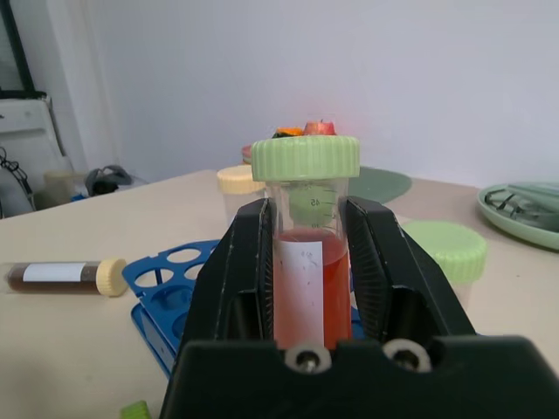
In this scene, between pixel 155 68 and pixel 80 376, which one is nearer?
pixel 80 376

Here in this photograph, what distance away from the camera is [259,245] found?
79 millimetres

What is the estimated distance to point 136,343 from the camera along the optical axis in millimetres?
249

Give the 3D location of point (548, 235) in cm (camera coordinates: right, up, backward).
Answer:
(28.1, -2.7, -35.0)

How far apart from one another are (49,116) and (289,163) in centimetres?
158.9

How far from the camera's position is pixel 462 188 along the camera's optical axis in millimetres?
538

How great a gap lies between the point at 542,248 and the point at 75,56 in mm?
1422

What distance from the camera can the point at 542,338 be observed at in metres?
0.23

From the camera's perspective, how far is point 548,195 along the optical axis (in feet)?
1.22

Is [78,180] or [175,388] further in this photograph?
[78,180]

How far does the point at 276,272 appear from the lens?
10.7 cm

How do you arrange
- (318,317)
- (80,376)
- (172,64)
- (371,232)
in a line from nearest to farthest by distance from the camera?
(371,232)
(318,317)
(80,376)
(172,64)

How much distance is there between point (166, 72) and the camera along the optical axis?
972mm

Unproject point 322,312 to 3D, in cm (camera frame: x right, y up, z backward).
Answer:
(1.5, -3.2, -10.6)

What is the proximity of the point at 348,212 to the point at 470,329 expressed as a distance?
47 mm

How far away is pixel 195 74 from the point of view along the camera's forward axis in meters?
0.90

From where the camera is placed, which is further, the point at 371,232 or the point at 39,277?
the point at 39,277

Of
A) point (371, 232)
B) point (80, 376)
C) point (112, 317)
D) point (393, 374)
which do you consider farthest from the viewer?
point (112, 317)

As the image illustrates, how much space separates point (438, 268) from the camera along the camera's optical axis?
6.9cm

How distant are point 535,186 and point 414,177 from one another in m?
0.22

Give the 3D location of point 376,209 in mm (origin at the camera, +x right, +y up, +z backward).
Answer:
(27, 0, -92)

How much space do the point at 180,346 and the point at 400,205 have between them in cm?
46.7

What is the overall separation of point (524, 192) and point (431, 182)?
182 millimetres
